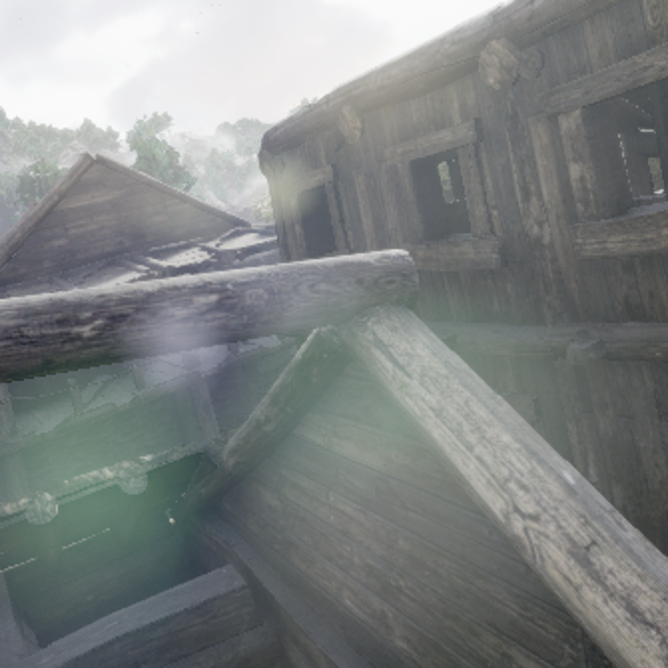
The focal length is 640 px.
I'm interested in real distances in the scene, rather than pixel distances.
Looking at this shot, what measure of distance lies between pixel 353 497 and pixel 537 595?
1549mm

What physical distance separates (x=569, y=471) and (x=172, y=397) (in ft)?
50.4

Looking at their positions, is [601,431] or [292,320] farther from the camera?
[601,431]

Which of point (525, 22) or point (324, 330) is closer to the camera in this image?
point (324, 330)

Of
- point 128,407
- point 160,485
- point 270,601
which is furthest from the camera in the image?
point 128,407

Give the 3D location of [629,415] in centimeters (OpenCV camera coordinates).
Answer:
(238, 63, 588)

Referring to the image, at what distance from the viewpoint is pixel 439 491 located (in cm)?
388

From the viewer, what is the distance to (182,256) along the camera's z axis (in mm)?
16946

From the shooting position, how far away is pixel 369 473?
448cm

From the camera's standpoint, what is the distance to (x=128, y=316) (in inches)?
136

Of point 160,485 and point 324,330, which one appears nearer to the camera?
point 324,330

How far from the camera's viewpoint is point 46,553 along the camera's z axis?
6.66 m

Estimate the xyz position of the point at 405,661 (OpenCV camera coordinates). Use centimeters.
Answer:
(41, 207, 455)

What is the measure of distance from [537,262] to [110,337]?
412 centimetres

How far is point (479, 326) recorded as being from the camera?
688cm

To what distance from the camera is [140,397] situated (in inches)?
572

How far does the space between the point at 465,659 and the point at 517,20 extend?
4.77 meters

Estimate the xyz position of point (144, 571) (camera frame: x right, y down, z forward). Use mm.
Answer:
(-2400, 2907, 8073)

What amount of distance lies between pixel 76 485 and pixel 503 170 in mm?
4978

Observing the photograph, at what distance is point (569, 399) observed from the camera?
6.27m

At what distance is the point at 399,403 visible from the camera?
3.80 metres

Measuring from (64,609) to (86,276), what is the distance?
33.1 ft

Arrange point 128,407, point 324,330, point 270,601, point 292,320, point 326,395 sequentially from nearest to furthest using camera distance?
point 292,320
point 324,330
point 326,395
point 270,601
point 128,407
